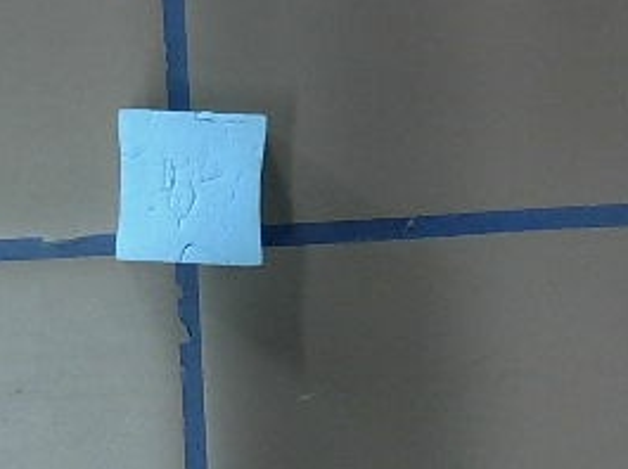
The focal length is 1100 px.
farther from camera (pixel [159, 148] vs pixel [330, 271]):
pixel [330, 271]
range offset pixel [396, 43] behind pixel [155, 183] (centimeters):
6.5
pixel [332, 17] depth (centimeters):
48.6
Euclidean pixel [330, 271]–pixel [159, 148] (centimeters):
10.7
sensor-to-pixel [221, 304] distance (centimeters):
48.7
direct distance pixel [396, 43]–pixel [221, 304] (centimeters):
13.8
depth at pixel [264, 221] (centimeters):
48.7
